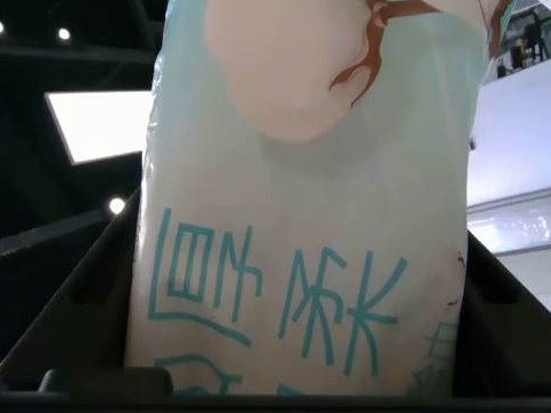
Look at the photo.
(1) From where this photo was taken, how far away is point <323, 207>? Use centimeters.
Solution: 8.1 cm.
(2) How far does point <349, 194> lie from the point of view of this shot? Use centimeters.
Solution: 8.1 cm.
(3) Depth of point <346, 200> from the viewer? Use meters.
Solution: 0.081 m.
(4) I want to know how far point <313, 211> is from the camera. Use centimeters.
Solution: 8.1 cm.
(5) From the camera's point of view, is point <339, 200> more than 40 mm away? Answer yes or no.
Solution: Yes.
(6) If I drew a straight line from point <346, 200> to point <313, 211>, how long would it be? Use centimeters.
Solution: 0.7 cm.
